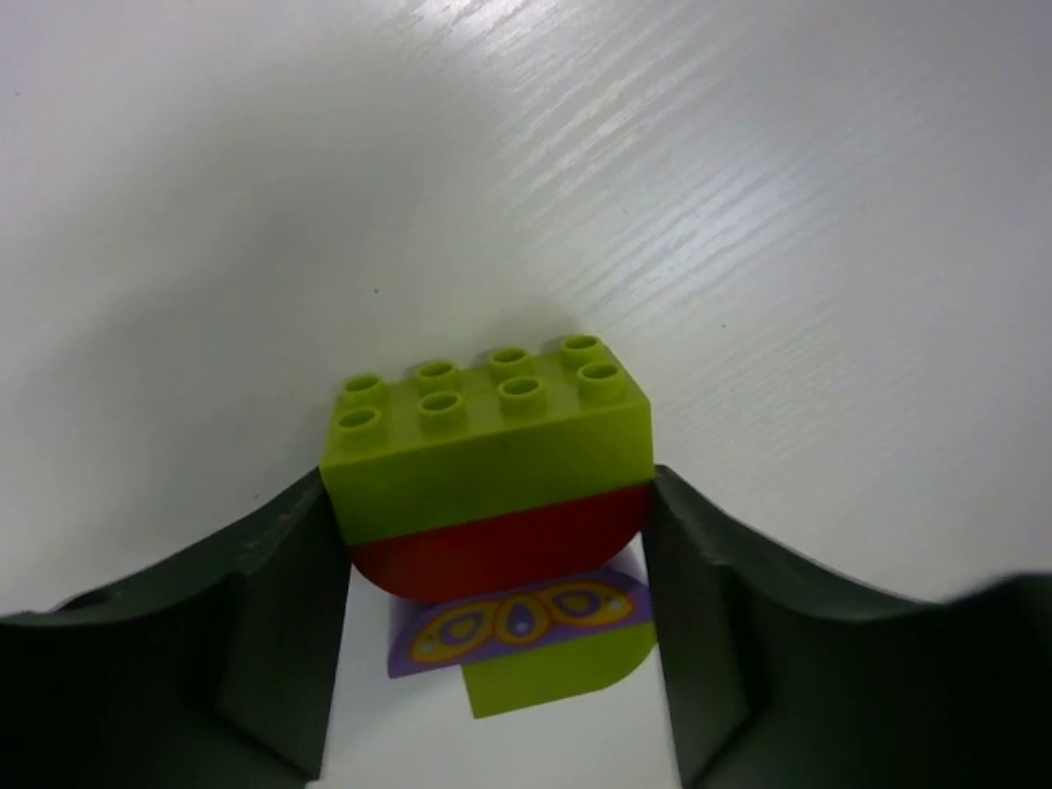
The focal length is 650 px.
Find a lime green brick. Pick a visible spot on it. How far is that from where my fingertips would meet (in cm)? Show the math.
Where the fingertips would meet: pixel (502, 475), depth ~ 14.9 cm
Lime green brick: pixel (520, 431), depth ~ 11.6 cm
Forward = object depth - fingertip depth = 11.6 - 14.9 = -3.3 cm
Right of the fingertips ~ 0.5 cm
Down from the fingertips ~ -1.2 cm
Straight-line distance = sqrt(forward**2 + right**2 + down**2) = sqrt((-3.3)**2 + 0.5**2 + (-1.2)**2) = 3.5 cm
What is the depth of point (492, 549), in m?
0.128
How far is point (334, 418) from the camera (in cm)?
12.9
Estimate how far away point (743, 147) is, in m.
0.136
